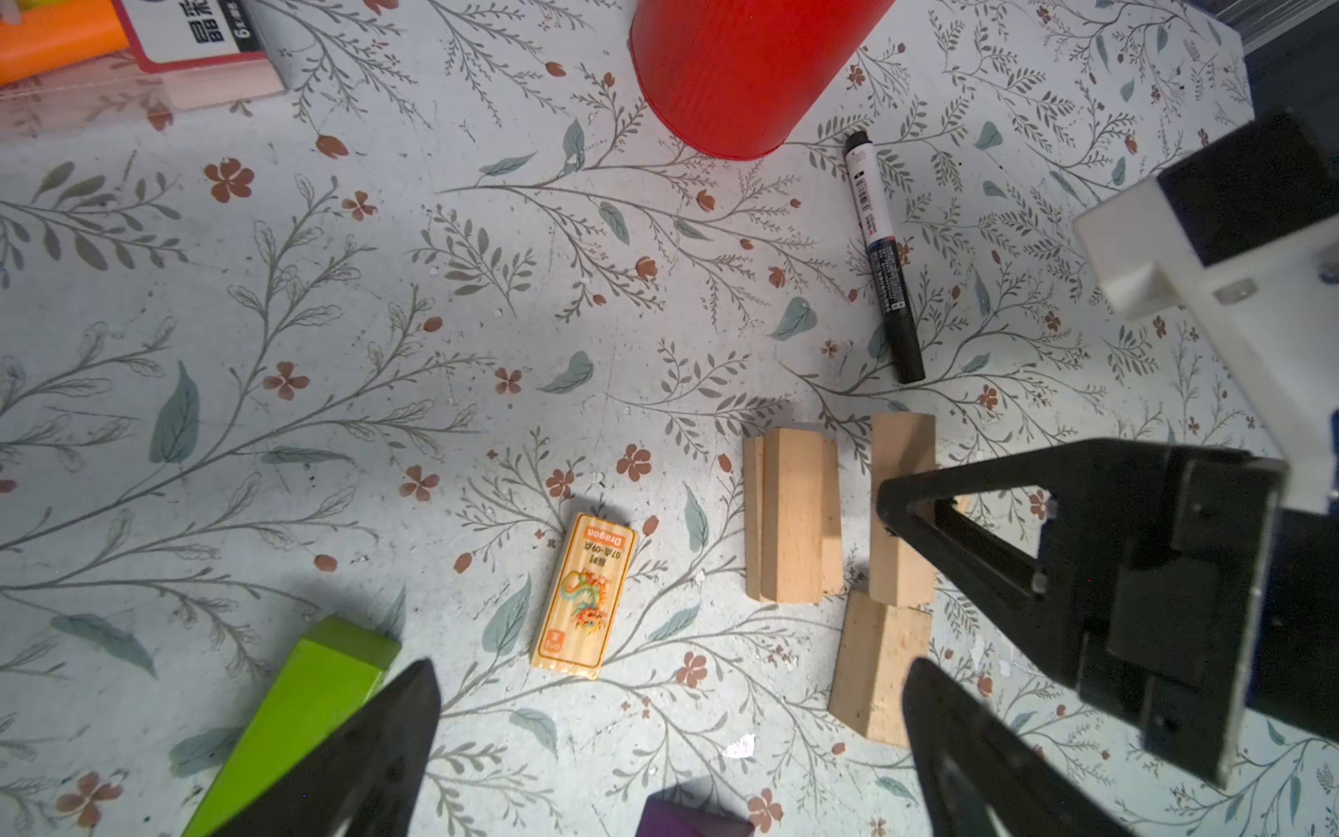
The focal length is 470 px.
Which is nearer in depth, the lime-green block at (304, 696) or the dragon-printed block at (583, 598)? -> lime-green block
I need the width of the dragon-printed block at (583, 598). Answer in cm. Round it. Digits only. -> 3
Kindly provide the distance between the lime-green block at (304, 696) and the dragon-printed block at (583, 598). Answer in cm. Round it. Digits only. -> 10
